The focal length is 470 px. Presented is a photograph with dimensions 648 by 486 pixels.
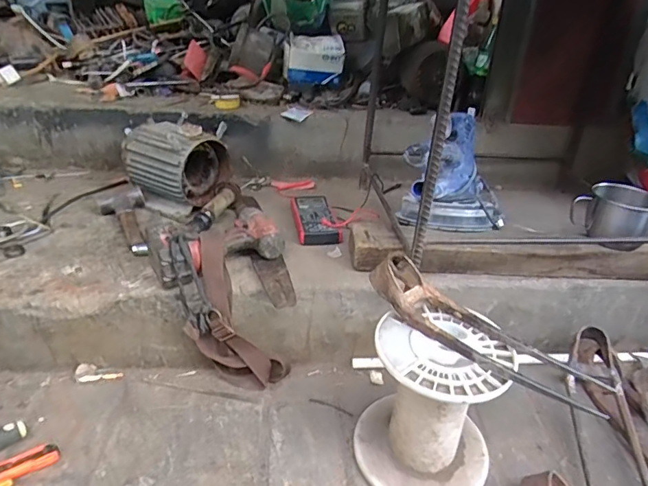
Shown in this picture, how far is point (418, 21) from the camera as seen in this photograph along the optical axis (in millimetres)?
1438

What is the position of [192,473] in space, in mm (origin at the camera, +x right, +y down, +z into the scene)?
(-197, 350, 738)

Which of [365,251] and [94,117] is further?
[94,117]

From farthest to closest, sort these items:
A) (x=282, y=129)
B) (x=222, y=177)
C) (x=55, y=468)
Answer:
(x=282, y=129) → (x=222, y=177) → (x=55, y=468)

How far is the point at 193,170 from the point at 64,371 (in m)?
0.500

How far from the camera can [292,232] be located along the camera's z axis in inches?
42.50

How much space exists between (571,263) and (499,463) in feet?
1.372

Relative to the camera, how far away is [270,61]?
1.408 meters

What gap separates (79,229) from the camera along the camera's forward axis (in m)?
1.037

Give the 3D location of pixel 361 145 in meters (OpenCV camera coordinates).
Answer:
(0.109, -0.277, 1.343)

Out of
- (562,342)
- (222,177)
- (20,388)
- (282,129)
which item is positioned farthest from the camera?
(282,129)

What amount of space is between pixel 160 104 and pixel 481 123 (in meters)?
0.920

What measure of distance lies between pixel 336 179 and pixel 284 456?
80.3 cm

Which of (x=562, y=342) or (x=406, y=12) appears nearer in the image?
(x=562, y=342)

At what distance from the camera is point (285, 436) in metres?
0.799

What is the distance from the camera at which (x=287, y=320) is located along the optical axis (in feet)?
2.954

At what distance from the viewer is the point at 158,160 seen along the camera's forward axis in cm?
106.7

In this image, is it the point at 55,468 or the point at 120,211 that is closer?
the point at 55,468

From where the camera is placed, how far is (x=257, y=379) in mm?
901

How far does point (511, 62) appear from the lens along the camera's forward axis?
1.368m

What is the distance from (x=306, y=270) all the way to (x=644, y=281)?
2.300ft

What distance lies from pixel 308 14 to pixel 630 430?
137.0 centimetres

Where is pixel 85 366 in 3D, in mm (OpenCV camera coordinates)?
(-433, 225, 907)
